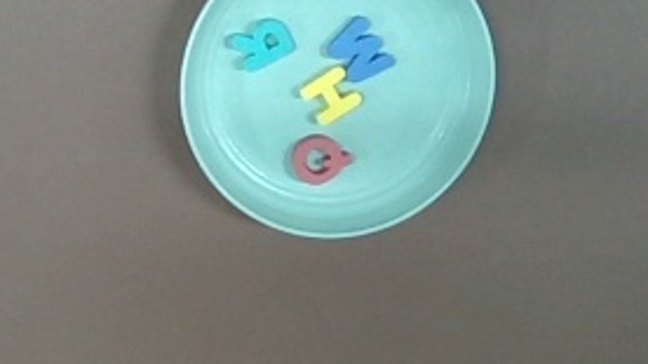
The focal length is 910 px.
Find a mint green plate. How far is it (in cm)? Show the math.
Position in the image: (412, 139)
Edge pixels: (181, 82), (494, 82)
Size in pixels = 494 - 181 = 313 px
Actual size ≈ 19.9 cm
Distance from the camera = focal length * actual size / size in pixels = 910 * 19.9 / 313 = 57.9 cm
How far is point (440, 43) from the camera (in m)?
0.588
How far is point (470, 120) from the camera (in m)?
0.589
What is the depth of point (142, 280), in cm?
62.2
